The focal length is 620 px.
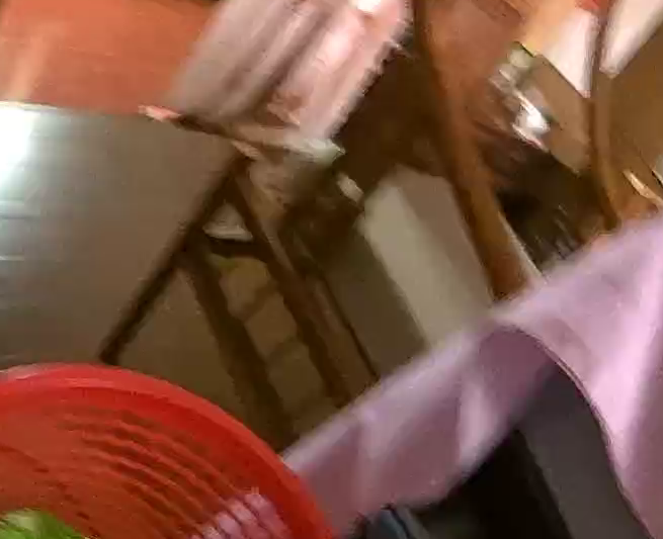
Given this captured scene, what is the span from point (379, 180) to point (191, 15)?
2.515 meters

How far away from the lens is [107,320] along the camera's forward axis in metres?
1.033

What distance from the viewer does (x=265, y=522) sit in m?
0.283

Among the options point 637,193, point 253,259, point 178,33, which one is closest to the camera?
point 253,259

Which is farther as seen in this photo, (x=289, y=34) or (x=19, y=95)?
(x=289, y=34)

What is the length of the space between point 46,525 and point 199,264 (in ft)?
1.808

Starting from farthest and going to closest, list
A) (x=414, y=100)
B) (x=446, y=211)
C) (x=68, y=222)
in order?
(x=68, y=222) → (x=446, y=211) → (x=414, y=100)

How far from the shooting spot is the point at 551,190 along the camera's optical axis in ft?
7.690

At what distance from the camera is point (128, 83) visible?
6.340 feet

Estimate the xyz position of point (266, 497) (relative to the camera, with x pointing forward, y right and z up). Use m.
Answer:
(0.282, -0.028, -0.108)

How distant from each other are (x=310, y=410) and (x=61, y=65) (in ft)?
5.205

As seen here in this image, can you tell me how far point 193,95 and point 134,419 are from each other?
174.4 centimetres

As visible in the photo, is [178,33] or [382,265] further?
[178,33]

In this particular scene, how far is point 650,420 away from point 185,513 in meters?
0.229

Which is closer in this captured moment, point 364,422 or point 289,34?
point 364,422

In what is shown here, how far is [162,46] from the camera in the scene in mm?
2303

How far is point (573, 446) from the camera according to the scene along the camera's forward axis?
0.860ft

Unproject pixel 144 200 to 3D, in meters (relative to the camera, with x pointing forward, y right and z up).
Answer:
(1.348, -0.412, 0.159)

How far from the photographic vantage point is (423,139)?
0.581 meters

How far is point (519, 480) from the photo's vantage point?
0.931ft

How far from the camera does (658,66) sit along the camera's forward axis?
228.0 centimetres

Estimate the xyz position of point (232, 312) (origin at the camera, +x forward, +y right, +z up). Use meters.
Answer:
(0.754, -0.121, -0.053)

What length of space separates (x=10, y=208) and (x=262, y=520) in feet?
3.299
